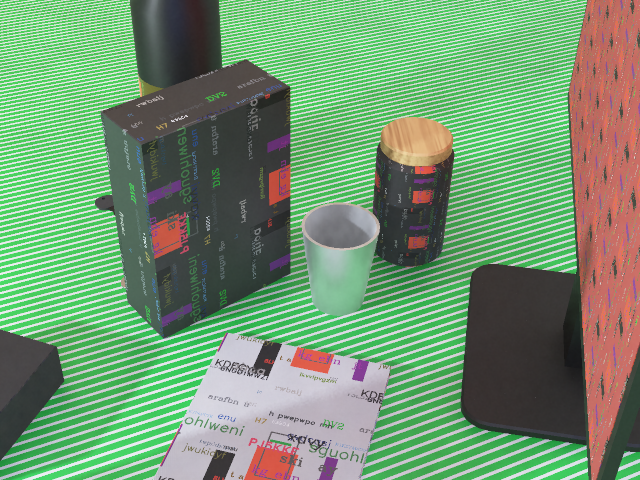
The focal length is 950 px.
[INFO] the jar at (412, 190) z-depth: 36.1 inches
[INFO] the cup at (339, 266) z-depth: 34.4 inches
[INFO] the surface at (264, 405) z-depth: 32.2 inches
[INFO] the box at (201, 192) z-depth: 32.7 inches
[INFO] the surface at (397, 458) z-depth: 31.1 inches
[INFO] the surface at (510, 251) z-depth: 39.7 inches
